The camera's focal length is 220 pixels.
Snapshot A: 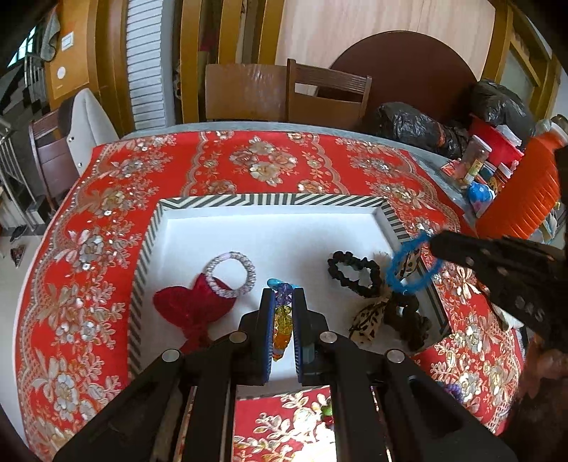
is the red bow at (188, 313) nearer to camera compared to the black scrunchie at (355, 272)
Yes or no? Yes
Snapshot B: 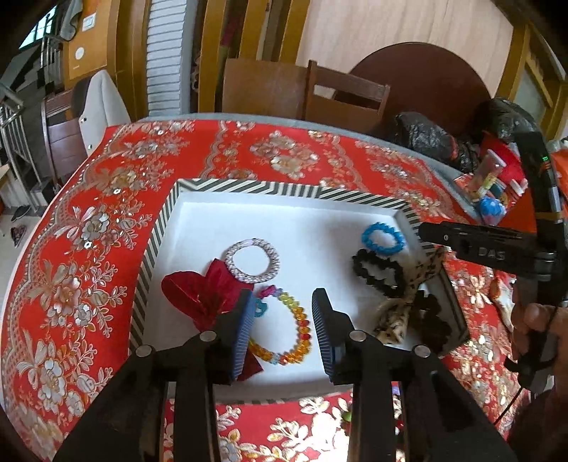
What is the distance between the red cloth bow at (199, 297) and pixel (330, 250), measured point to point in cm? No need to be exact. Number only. 15
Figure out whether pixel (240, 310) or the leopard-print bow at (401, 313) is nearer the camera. pixel (240, 310)
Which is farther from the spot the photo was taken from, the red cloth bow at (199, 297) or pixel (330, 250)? pixel (330, 250)
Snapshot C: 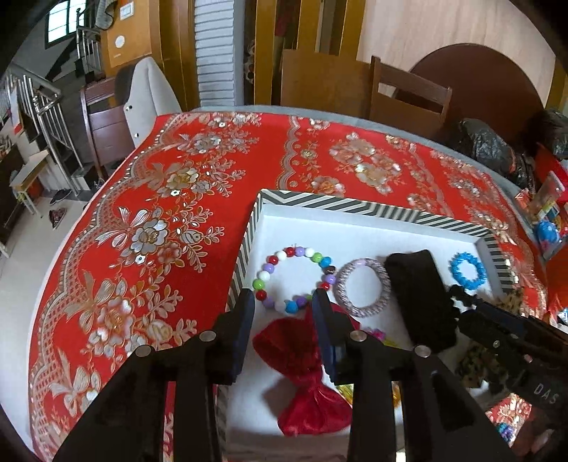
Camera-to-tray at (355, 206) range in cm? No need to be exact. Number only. 22
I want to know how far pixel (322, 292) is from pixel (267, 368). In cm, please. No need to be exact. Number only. 9
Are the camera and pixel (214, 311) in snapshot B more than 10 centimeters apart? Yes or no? Yes
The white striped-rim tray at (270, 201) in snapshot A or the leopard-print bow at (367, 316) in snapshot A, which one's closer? leopard-print bow
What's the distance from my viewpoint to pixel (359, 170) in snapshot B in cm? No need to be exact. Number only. 41
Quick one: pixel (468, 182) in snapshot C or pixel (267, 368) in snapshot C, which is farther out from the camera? pixel (468, 182) in snapshot C
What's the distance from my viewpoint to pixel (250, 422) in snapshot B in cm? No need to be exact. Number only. 13
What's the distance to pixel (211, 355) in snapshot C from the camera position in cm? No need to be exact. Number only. 7
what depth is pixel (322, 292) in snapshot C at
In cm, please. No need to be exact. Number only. 11
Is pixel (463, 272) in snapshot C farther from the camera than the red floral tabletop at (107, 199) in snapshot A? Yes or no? No
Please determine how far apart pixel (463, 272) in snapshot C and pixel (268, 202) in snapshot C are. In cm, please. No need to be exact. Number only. 26
